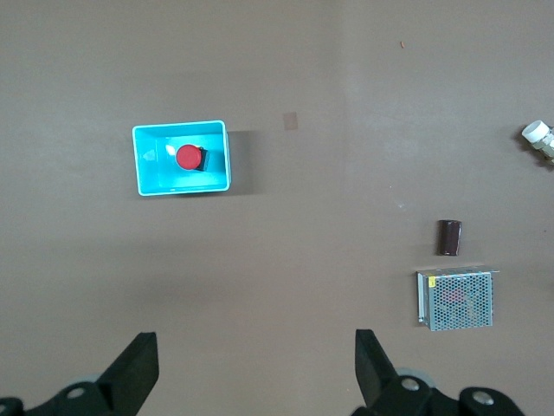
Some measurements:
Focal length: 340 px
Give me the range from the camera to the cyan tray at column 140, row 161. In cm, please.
52.6 centimetres.

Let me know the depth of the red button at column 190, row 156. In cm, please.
51.1 centimetres.

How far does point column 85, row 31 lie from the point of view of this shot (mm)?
565 millimetres.

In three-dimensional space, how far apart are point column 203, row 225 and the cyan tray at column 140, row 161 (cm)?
15.2 centimetres.

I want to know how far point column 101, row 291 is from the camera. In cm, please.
61.1 centimetres.

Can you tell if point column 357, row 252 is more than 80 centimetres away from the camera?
No.

